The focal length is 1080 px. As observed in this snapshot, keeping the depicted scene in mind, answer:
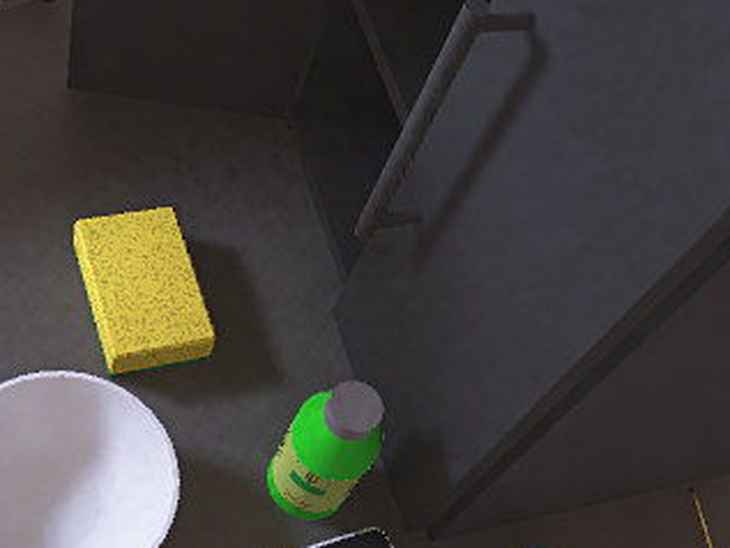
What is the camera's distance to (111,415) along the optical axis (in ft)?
2.048

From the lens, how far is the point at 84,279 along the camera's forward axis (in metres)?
0.691

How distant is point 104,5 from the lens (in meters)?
0.707

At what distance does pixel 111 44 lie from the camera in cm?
73.7

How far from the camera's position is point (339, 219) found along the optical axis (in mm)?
766

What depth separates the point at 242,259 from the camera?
0.741 metres
